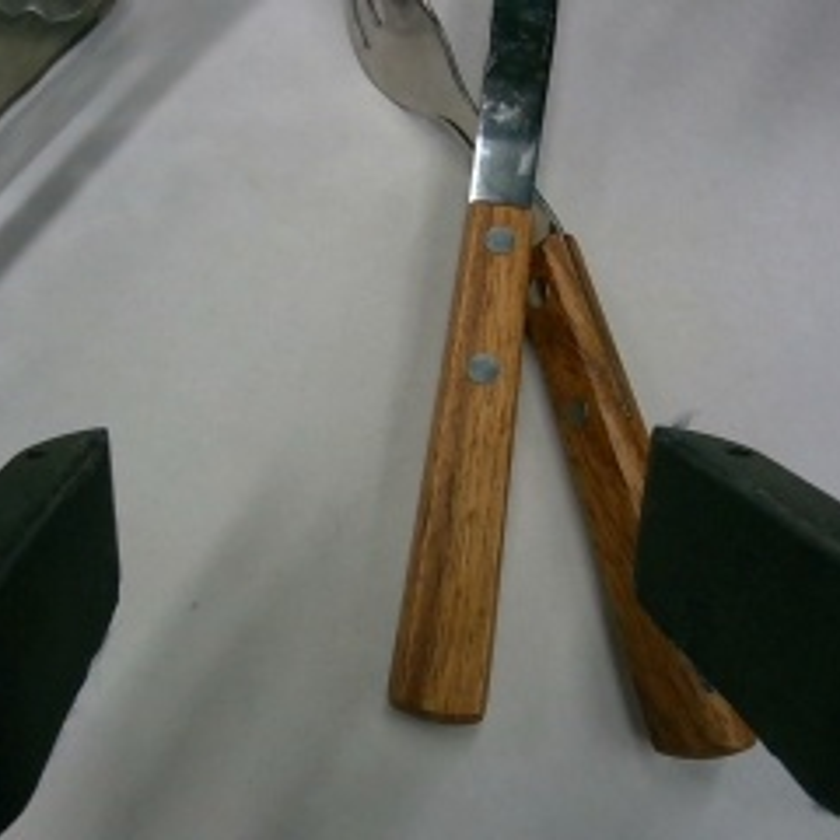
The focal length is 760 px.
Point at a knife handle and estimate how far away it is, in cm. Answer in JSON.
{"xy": [449, 603], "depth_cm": 12.8}
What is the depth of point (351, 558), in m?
0.141
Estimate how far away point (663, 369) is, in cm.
16.0
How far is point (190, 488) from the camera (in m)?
0.144
